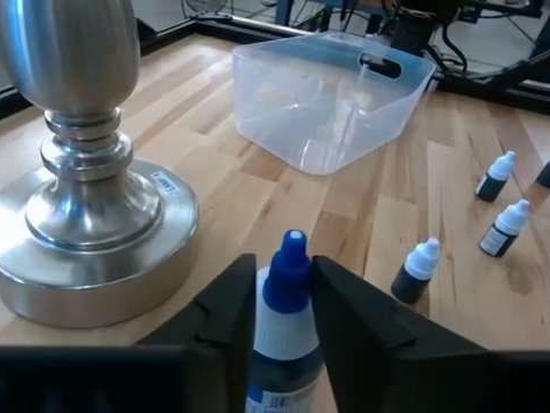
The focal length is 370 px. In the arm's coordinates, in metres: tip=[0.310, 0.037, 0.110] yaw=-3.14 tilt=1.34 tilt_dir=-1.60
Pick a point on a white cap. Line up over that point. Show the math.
White cap: at (422, 259)
Going straight down, the gripper lands at: (290, 275)
Gap right in the picture: about 0.100 m
Gap up in the picture: about 0.092 m
Picture right, in the arm's axes = (cos(yaw), sin(yaw)) = (cos(-3.14), sin(-3.14)) = (-1.000, -0.002)
Picture up, in the arm's axes = (-sin(yaw), cos(yaw)) = (0.002, -1.000)
Move = gap right * picture right + gap up * picture up = 0.100 * (-1.000, -0.002) + 0.092 * (0.002, -1.000) = (-0.100, -0.092) m
New position = tip + move = (0.310, 0.037) + (-0.100, -0.092) = (0.210, -0.055) m
Distance to move = sqrt((-0.100)^2 + (-0.092)^2) = 0.136 m
Lined up before the move (within 0.02 m)? 0.136 >= 0.02, so no
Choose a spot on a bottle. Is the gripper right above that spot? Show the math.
Bottle: at (499, 239)
Going straight down, the gripper lands at: (290, 275)
Gap right in the picture: about 0.189 m
Gap up in the picture: about 0.145 m
Picture right, in the arm's axes = (cos(yaw), sin(yaw)) = (cos(-3.14), sin(-3.14)) = (-1.000, -0.002)
Picture up, in the arm's axes = (-sin(yaw), cos(yaw)) = (0.002, -1.000)
Move = gap right * picture right + gap up * picture up = 0.189 * (-1.000, -0.002) + 0.145 * (0.002, -1.000) = (-0.189, -0.145) m
New position = tip + move = (0.310, 0.037) + (-0.189, -0.145) = (0.121, -0.108) m
Distance to move = sqrt((-0.189)^2 + (-0.145)^2) = 0.238 m
Lined up (within 0.02 m)? 0.238 >= 0.02, so no
